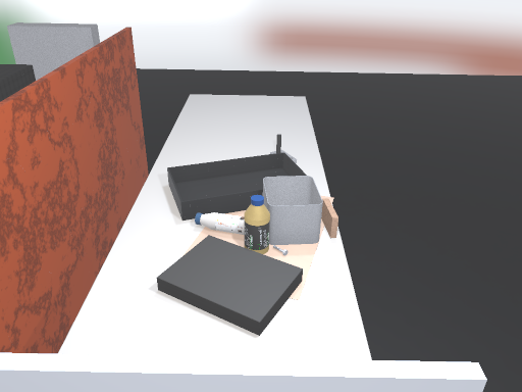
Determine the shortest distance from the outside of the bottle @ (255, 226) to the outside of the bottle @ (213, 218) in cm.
1.4 centimetres
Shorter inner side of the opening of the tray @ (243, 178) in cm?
20.6 centimetres
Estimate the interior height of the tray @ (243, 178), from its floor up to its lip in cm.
5.2 centimetres
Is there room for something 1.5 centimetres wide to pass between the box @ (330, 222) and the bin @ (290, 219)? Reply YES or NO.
YES
